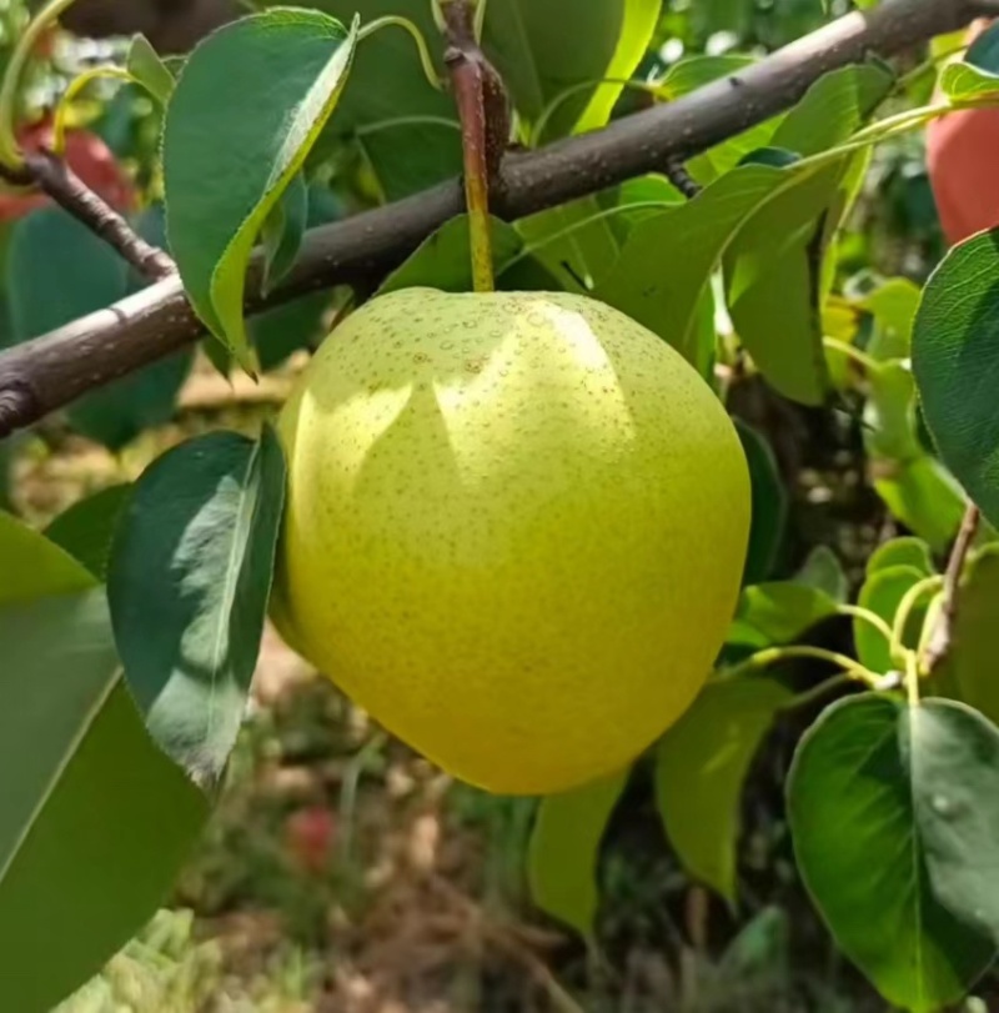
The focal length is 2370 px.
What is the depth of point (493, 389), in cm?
38.6
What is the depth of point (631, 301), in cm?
45.5
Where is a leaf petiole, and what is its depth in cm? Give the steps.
Pixel: (415, 36)
Edge pixels: (376, 18), (442, 81)
Size in the image = sqrt((442 - 376)^2 + (81 - 18)^2) = 91 px
True size: about 1.7 cm
Distance = focal length * true size / size in the image = 2370 * 1.7 / 91 = 44.3 cm
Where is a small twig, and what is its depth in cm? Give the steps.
Pixel: (952, 588)
Edge pixels: (930, 671), (973, 504)
Size in the image = sqrt((973 - 930)^2 + (671 - 504)^2) = 172 px
True size: about 3.7 cm
Distance = focal length * true size / size in the image = 2370 * 3.7 / 172 = 51.0 cm
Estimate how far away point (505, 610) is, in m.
0.379
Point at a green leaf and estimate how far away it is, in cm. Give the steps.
Pixel: (197, 590)
Edge pixels: (180, 765), (215, 432)
Size in the image = sqrt((215 - 180)^2 + (765 - 432)^2) = 335 px
True size: about 5.6 cm
Distance = focal length * true size / size in the image = 2370 * 5.6 / 335 = 39.6 cm
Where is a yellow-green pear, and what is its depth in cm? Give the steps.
Pixel: (510, 528)
Edge pixels: (405, 292), (615, 768)
Size in the image = sqrt((615 - 405)^2 + (768 - 292)^2) = 520 px
True size: about 8.5 cm
Distance = focal length * true size / size in the image = 2370 * 8.5 / 520 = 38.7 cm
